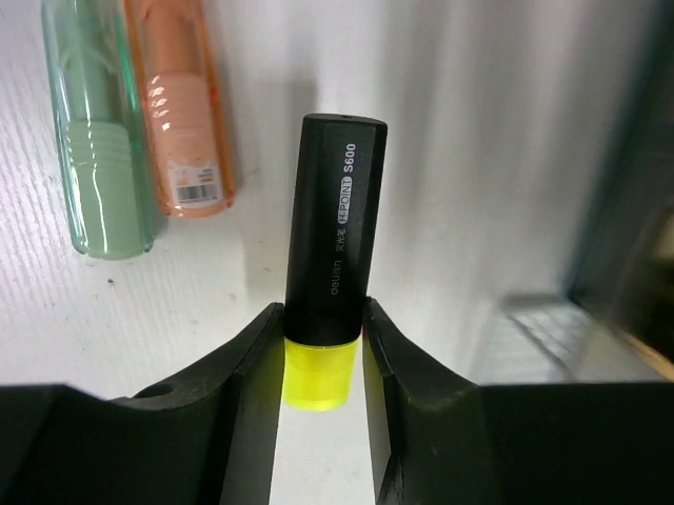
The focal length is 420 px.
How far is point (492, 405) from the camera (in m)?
0.033
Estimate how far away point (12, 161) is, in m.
0.139
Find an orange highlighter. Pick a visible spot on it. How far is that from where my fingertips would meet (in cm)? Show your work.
Where the fingertips would meet: at (324, 309), depth ≈ 14.9 cm
Orange highlighter: at (166, 28), depth ≈ 12.6 cm
Forward = object depth - fingertip depth = 12.6 - 14.9 = -2.3 cm
Right of the fingertips ≈ -4.7 cm
Down from the fingertips ≈ -8.8 cm
Total distance = √(forward² + right² + down²) = √((-2.3)² + (-4.7)² + (-8.8)²) = 10.2 cm
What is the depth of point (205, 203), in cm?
14.9
